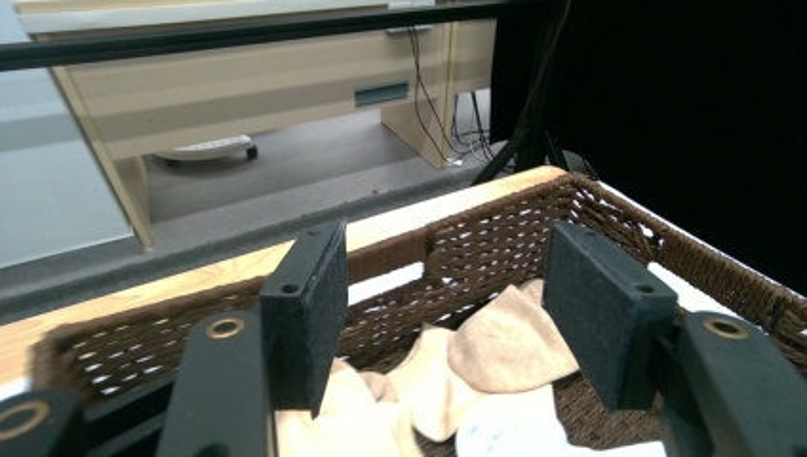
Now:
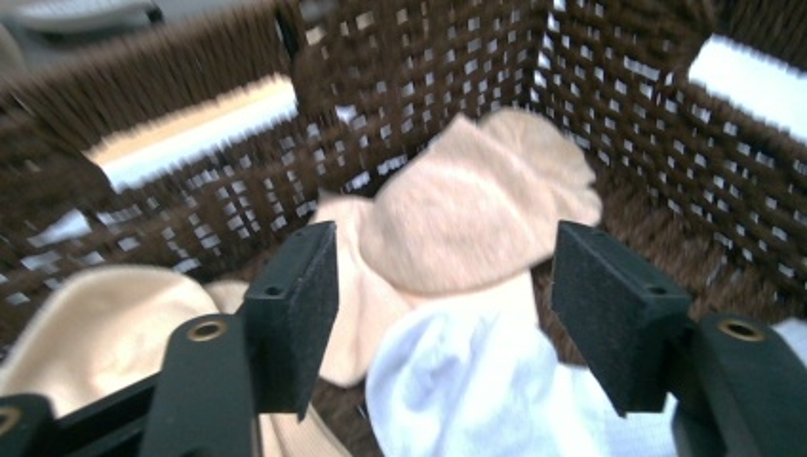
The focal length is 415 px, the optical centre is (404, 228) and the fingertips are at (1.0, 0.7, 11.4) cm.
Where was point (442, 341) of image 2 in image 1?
[497, 418]
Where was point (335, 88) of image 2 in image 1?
[444, 267]
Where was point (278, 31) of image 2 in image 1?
[425, 242]
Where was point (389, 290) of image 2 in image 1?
[466, 387]
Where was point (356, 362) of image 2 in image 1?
[446, 428]
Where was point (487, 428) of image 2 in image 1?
out of view
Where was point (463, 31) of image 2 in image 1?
[515, 238]
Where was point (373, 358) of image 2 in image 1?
[458, 427]
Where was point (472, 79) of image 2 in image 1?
[519, 262]
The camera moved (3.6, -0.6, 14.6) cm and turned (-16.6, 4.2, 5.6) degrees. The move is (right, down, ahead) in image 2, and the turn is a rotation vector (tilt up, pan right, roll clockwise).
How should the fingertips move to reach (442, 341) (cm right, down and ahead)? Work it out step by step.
Match in image 1: (497, 418)
Lens distortion: small
Corrected for the turn = (497, 418) rotated by (16.6, -4.2, -5.6) degrees = (470, 277)
Shift in y = 277 − 341 = -64 px
Pixels from centre = 277 − 228 = 49 px
Depth = (focal length × move down − pixels from centre × move ahead) ÷ shift = (415 × (-0.6) − 49 × 14.6) ÷ (-64) = (-249 − 715.4) ÷ (-64) = -964.4 ÷ (-64) = 15.1 cm
Right of the camera = (x − centre x) × depth ÷ focal length = (442 − 404) × 15.1 ÷ 415 = 1.4 cm
Down from the camera = (y − centre y) × depth ÷ focal length = (341 − 228) × 15.1 ÷ 415 = 4.1 cm
From the fingertips = (right, down, depth) − fingertips = (1.4, 4.1, 15.1) − (1.0, 0.7, 11.4) = (0.4, 3.4, 3.7) cm
Between the fingers? no
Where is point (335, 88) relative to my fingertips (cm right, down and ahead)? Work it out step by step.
Match in image 1: (444, 267)
Lens distortion: small
Corrected for the turn = (444, 267) rotated by (16.6, -4.2, -5.6) degrees = (411, 143)
Shift in x = 411 − 335 = 76 px
Pixels from centre = 411 − 404 = 7 px
Depth = (focal length × move right − pixels from centre × move ahead) ÷ shift = (415 × 3.6 − 7 × 14.6) ÷ 76 = (1494 − 102.2) ÷ 76 = 1391.8 ÷ 76 = 18.3 cm
Right of the camera = (x − centre x) × depth ÷ focal length = (335 − 404) × 18.3 ÷ 415 = -3.0 cm
Down from the camera = (y − centre y) × depth ÷ focal length = (88 − 228) × 18.3 ÷ 415 = -6.2 cm
From the fingertips = (right, down, depth) − fingertips = (-3.0, -6.2, 18.3) − (1.0, 0.7, 11.4) = (-4.0, -6.9, 6.9) cm
Between the fingers? no
